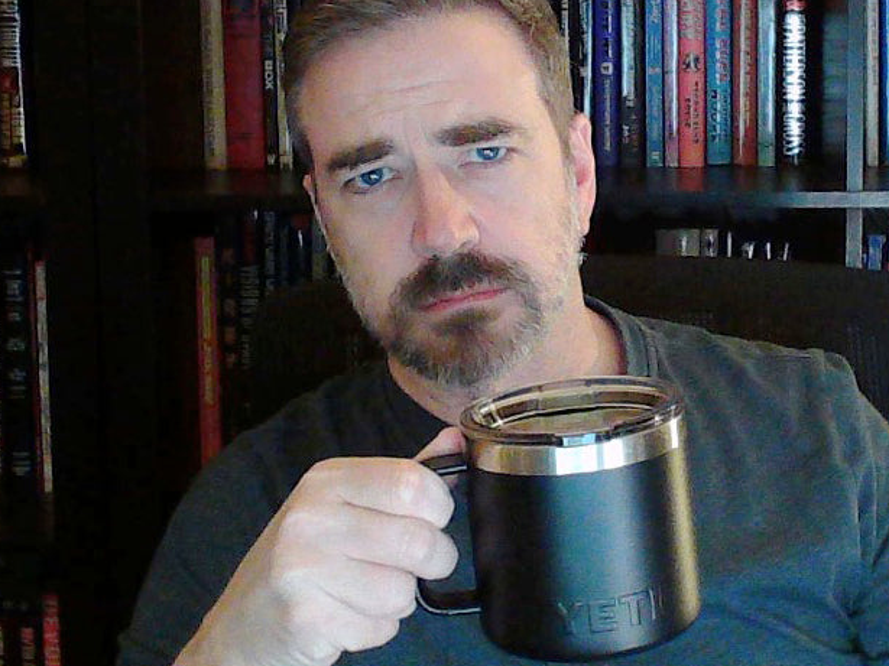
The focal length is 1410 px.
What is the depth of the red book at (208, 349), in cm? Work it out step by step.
Edge pixels: (205, 236), (211, 457)
Physical size ≈ 29.7 cm
Size in pixels = √((211 - 205)² + (457 - 236)²) = 221 px
Depth = focal length × physical size / size in pixels = 1410 × 29.7 / 221 = 189.5 cm
